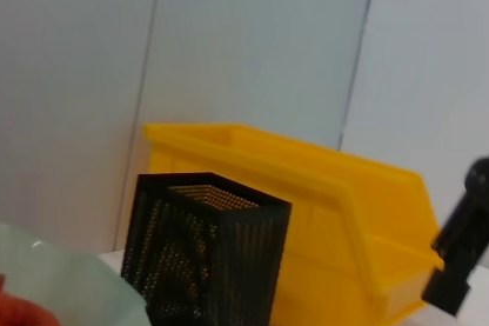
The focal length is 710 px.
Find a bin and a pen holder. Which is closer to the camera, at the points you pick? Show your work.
Bin: pixel (307, 223), depth ≈ 49.8 cm
Pen holder: pixel (201, 287), depth ≈ 40.8 cm
Compare the depths: 40.8 < 49.8
Answer: pen holder
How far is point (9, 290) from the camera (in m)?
0.438
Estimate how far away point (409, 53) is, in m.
0.871
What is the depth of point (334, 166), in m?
0.623
